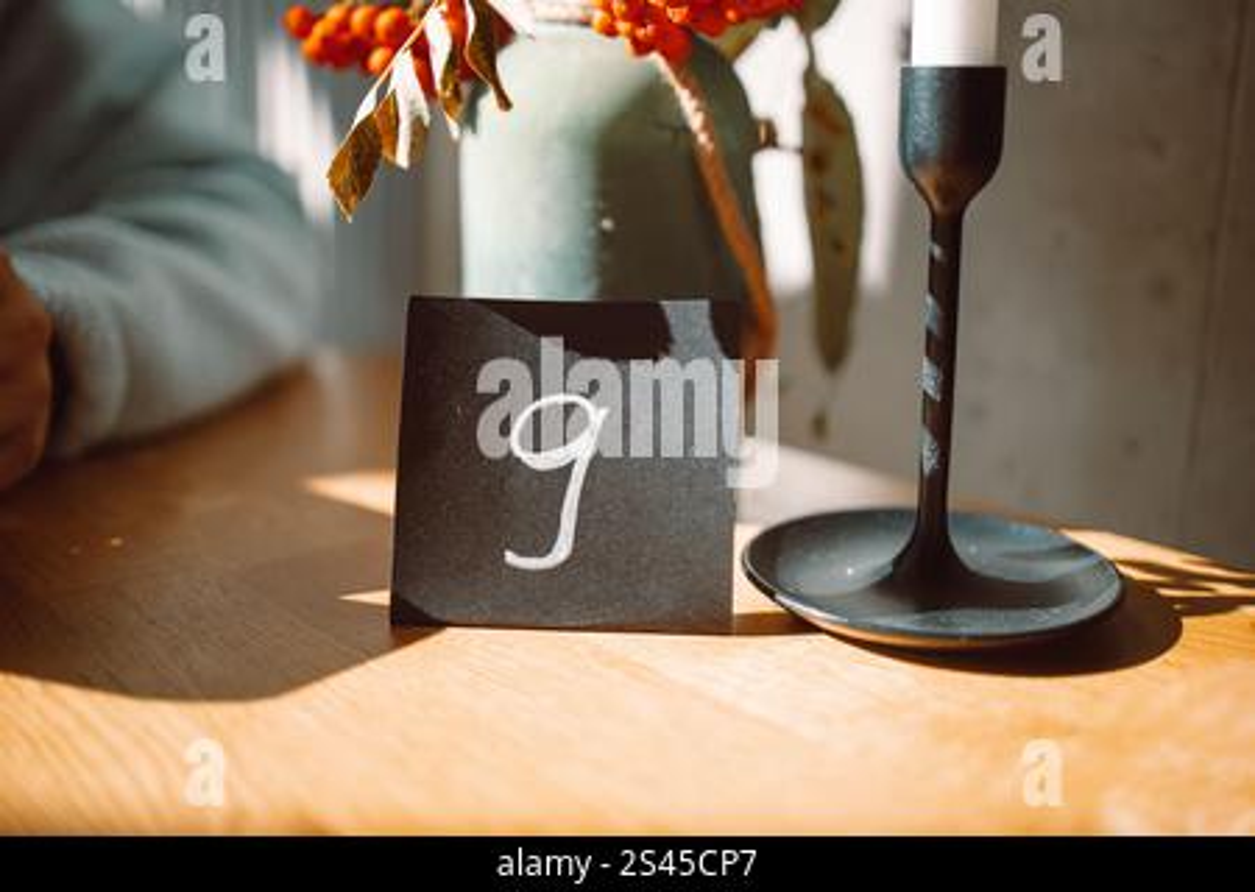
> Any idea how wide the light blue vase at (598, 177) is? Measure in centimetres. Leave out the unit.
9
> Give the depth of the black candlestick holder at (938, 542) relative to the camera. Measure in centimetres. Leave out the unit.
56
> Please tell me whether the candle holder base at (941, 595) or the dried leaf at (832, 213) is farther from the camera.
dried leaf
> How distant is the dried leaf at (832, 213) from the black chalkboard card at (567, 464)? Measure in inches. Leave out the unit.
6
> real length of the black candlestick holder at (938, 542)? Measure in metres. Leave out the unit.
0.17
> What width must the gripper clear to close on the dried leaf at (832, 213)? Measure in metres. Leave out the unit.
0.02
